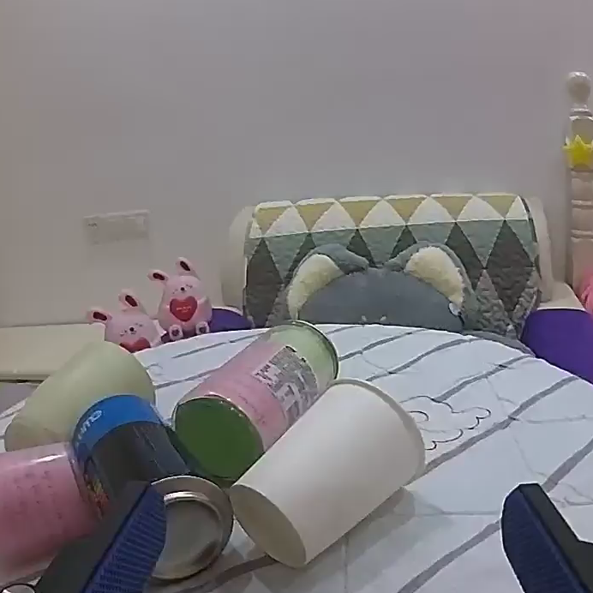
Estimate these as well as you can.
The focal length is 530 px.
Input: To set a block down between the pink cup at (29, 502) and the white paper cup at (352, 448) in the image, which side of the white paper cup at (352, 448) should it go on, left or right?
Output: left
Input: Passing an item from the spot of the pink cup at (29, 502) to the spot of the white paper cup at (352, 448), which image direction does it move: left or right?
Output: right
